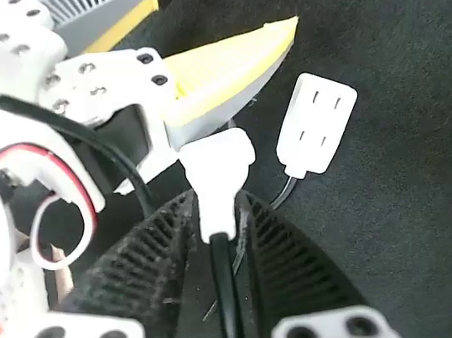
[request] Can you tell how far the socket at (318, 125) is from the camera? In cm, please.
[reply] 19.9 cm.
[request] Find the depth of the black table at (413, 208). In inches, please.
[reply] 9.3 in.
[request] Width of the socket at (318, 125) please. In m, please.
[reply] 0.032 m.
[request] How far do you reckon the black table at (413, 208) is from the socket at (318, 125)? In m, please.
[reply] 0.090 m.
